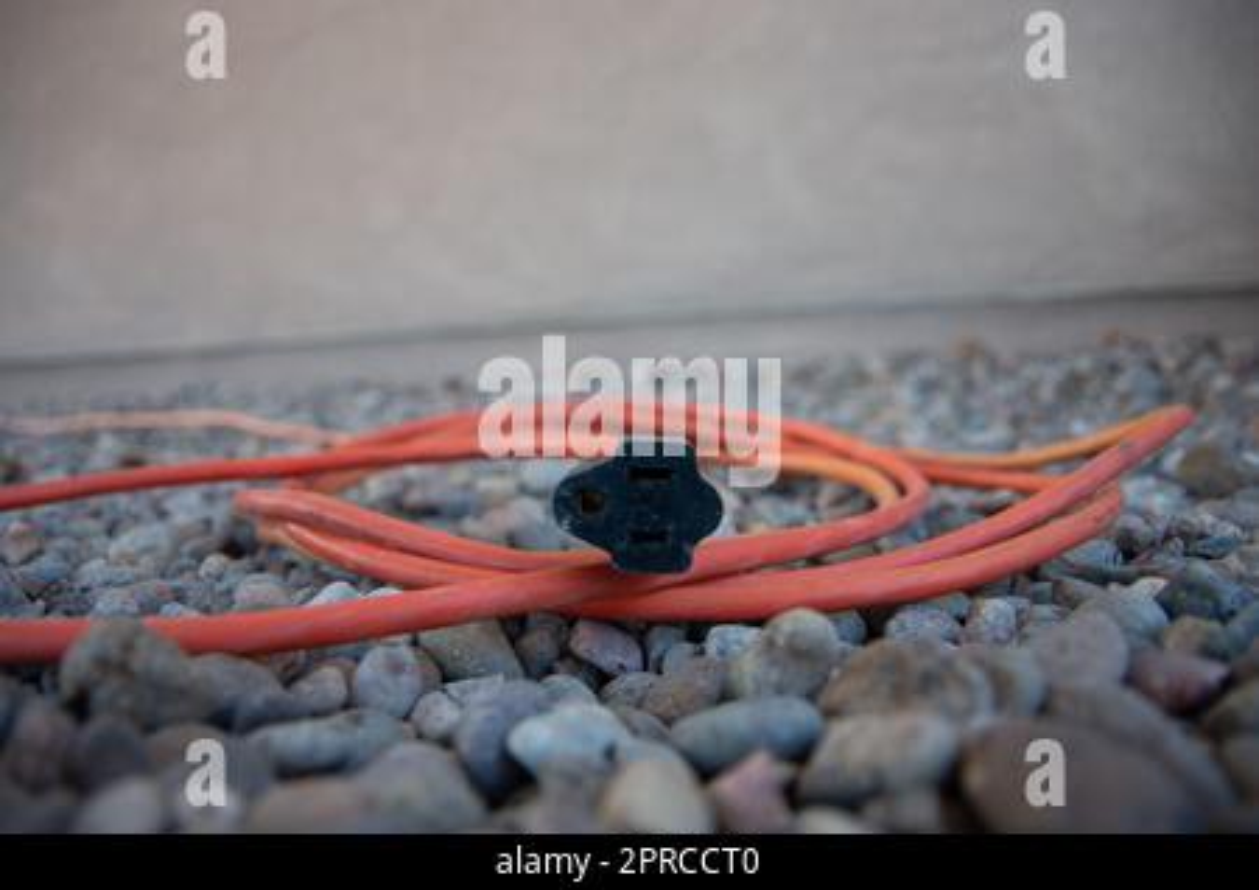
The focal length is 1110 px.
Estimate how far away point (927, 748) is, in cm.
19.0
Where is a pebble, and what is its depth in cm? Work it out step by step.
Position in the image: (1086, 785)
Endpoints: (963, 765), (1196, 810)
Size in the image = sqrt((1196 - 963)^2 + (810 - 765)^2) = 237 px
True size ≈ 3.9 cm
Depth = focal length * true size / size in the image = 1110 * 3.9 / 237 = 18.3 cm
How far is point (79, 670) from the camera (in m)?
0.219
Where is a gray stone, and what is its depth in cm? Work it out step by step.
Position in the image: (907, 681)
Endpoints: (832, 681), (989, 684)
Size in the image = sqrt((989 - 832)^2 + (684 - 681)^2) = 157 px
True size ≈ 3.0 cm
Depth = focal length * true size / size in the image = 1110 * 3.0 / 157 = 21.2 cm
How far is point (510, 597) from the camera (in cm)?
25.9
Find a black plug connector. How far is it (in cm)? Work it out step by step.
Position in the image: (642, 507)
Endpoints: (552, 502), (720, 510)
Size in the image = sqrt((720 - 552)^2 + (510 - 502)^2) = 168 px
True size ≈ 3.6 cm
Depth = focal length * true size / size in the image = 1110 * 3.6 / 168 = 23.8 cm
